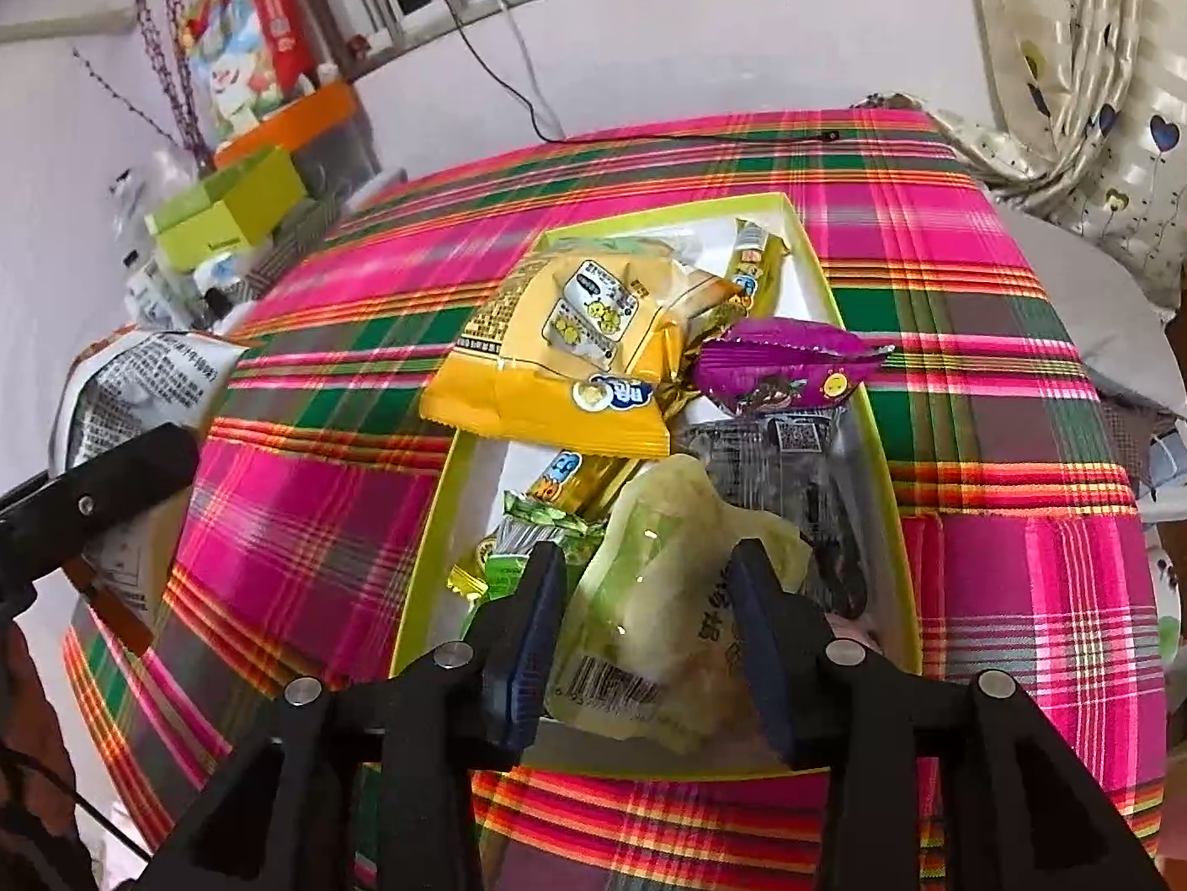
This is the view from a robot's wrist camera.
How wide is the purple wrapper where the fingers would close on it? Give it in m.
0.03
